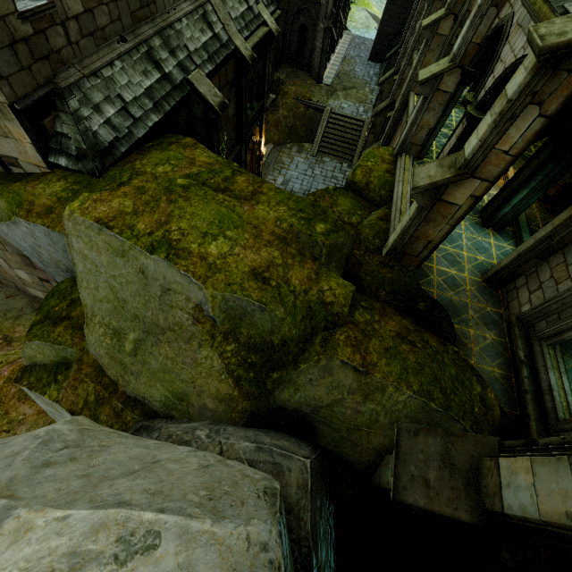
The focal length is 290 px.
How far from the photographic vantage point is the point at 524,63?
15.8 feet

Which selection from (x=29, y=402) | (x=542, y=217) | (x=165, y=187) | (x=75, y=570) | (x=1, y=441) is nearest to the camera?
(x=75, y=570)

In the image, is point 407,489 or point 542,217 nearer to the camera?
point 407,489

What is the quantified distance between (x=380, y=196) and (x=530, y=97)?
6.52 m

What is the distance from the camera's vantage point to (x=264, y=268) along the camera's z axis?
4.93 meters

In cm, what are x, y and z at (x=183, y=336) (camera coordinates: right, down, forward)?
(-174, 86, 486)

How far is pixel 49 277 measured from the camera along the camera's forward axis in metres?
12.8

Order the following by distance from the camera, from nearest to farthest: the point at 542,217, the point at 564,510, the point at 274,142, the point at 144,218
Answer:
the point at 564,510, the point at 144,218, the point at 542,217, the point at 274,142

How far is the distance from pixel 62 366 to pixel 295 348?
209 inches

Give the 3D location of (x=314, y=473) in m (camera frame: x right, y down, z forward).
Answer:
(0.40, 2.67, 4.07)

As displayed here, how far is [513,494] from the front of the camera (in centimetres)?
267

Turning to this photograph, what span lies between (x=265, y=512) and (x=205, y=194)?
16.4 feet

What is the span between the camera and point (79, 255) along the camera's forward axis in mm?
5293

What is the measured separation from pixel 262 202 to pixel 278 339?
108 inches

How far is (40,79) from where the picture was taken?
21.3 feet

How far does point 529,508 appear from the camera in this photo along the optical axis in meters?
2.49

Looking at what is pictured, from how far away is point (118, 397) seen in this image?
18.6 ft

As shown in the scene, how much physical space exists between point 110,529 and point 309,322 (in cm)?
358

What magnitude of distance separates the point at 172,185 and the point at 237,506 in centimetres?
513

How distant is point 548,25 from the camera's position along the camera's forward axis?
4469mm

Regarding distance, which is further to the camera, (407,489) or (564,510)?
(407,489)

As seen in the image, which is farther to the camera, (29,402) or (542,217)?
(542,217)

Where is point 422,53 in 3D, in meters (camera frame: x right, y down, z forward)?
(6.62, -11.30, 13.88)
